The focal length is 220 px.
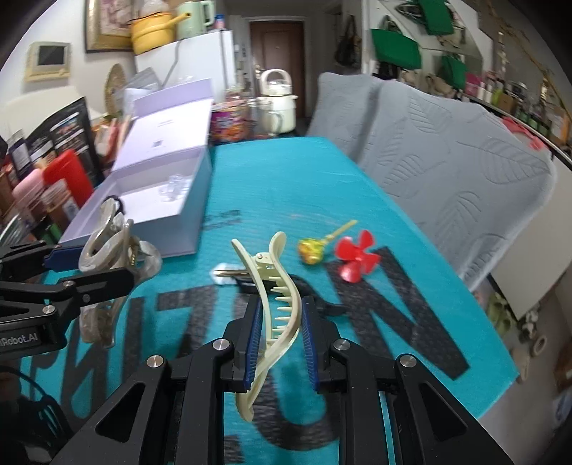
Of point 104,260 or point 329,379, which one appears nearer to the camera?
point 329,379

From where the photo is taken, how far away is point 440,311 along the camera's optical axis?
0.171m

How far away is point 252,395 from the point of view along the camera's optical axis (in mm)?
92

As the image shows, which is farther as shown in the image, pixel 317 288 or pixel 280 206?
pixel 280 206

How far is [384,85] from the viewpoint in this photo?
385 mm

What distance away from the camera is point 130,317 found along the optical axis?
0.616 ft

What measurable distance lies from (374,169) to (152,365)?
535 millimetres

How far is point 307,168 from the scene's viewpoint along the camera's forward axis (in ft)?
1.261

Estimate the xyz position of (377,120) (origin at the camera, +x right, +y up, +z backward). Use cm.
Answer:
(23.4, 30.2, -43.8)

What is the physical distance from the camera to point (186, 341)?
0.174 m

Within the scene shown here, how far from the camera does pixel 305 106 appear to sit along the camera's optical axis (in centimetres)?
333.8

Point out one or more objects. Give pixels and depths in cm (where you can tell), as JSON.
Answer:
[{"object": "black hair clip", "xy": [302, 284]}, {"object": "red propeller", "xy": [354, 258], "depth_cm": 21.1}, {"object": "yellow lollipop", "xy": [315, 247], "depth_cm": 22.4}, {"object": "cream hair clip", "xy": [275, 304]}]

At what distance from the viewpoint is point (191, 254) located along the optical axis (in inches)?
9.89

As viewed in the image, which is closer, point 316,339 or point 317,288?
point 316,339

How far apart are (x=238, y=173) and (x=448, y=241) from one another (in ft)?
1.318

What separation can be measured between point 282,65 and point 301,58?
0.375 m

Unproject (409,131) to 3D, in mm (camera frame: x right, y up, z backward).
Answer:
(277, 244, -370)

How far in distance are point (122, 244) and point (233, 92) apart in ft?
2.801
